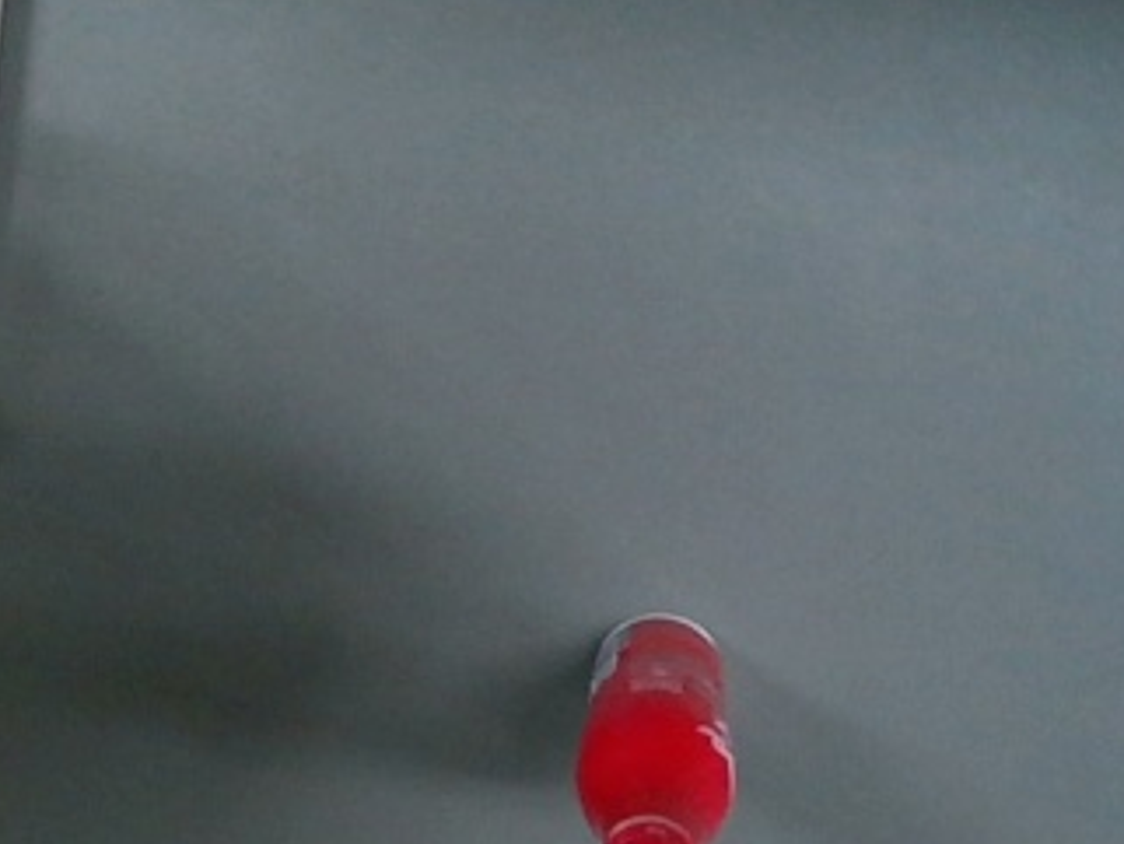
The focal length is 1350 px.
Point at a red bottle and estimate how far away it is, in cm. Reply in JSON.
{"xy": [656, 772], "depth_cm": 41.4}
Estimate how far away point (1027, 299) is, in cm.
50.1
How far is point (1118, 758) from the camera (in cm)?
53.8
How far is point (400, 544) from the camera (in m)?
0.554
